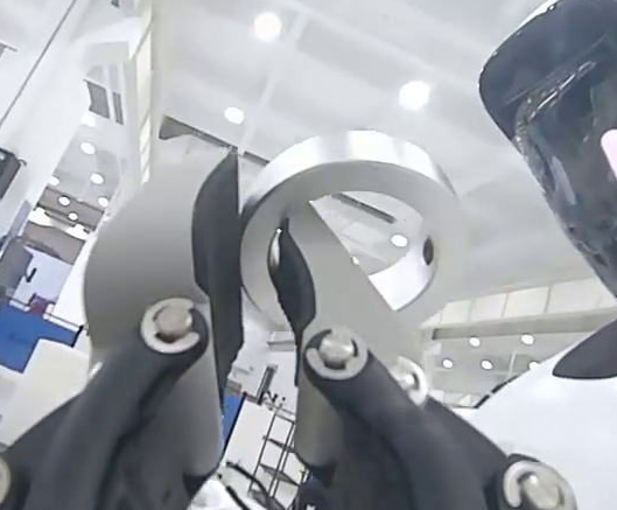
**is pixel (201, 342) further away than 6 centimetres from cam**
Yes

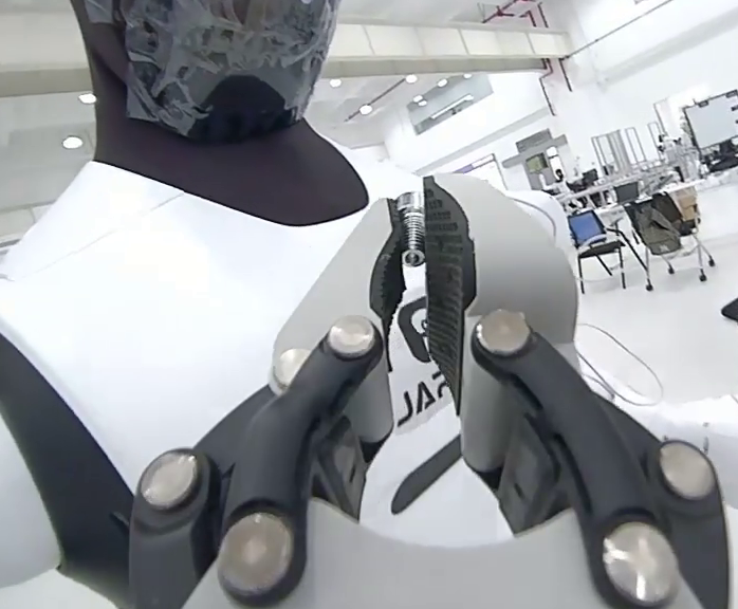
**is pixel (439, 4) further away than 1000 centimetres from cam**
No

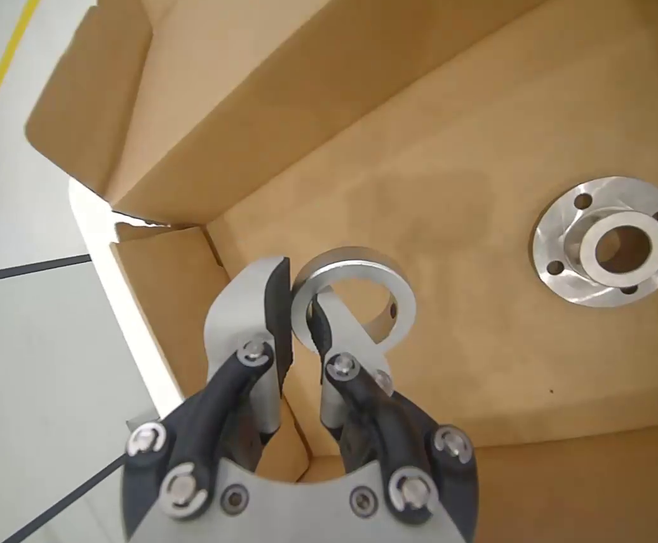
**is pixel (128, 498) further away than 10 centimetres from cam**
No

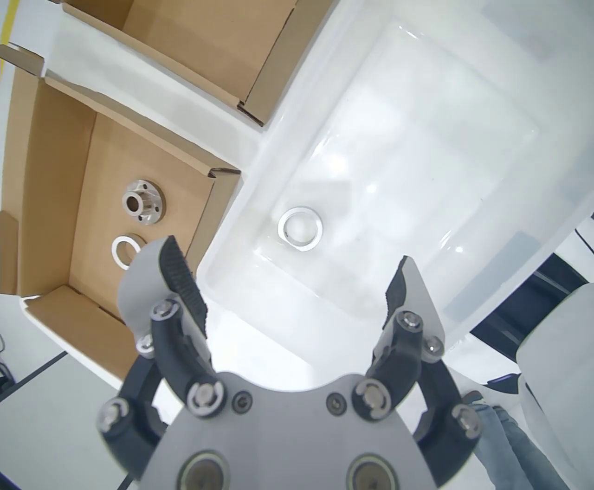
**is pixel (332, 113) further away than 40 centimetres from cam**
No

